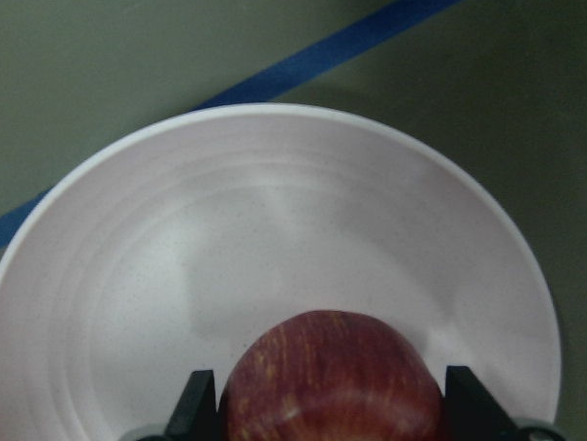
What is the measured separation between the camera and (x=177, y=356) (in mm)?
172

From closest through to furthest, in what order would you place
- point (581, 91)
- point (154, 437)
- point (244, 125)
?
point (154, 437) < point (244, 125) < point (581, 91)

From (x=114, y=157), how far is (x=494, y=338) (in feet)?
0.47

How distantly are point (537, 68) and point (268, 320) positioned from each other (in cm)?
13.1

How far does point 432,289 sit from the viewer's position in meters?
0.17

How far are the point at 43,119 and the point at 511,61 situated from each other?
0.16 m

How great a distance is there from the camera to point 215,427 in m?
0.14

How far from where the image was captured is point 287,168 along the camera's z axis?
15.1 cm

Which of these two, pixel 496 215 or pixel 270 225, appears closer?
pixel 496 215

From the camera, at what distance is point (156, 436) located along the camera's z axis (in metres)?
0.11

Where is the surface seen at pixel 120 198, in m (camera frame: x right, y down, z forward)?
(-0.057, -0.007, 0.148)

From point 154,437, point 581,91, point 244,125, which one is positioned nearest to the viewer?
point 154,437

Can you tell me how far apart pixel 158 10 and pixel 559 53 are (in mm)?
137

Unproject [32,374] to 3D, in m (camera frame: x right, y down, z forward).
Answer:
(-0.094, 0.055, 0.161)

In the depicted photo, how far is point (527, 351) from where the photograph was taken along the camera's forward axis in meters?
0.16

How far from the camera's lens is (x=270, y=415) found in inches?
4.81

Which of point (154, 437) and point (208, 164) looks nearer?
point (154, 437)

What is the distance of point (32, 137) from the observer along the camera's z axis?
0.16m

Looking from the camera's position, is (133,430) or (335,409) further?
(133,430)

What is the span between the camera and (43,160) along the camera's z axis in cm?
16.0

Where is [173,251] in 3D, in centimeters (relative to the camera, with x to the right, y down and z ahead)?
(-4.4, 1.1, 16.3)

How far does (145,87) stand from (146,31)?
18 mm

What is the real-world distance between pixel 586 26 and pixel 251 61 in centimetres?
11.5
